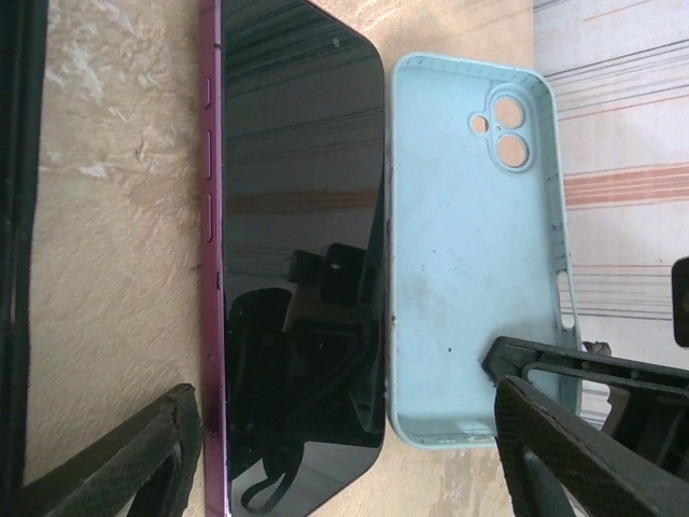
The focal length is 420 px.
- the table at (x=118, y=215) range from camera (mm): 87
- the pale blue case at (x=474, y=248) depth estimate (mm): 171
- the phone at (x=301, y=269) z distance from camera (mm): 119
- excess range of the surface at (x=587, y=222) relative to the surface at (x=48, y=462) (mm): 324
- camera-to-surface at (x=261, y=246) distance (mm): 108
